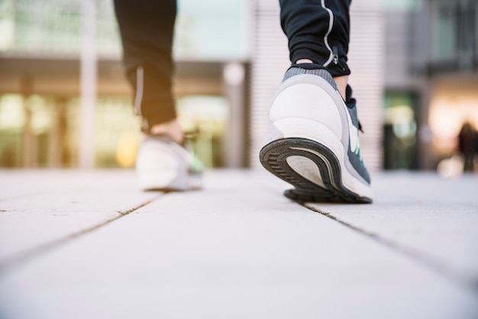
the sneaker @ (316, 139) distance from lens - 69.3 cm
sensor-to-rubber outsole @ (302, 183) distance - 76.4 cm
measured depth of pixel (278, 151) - 69.7 cm
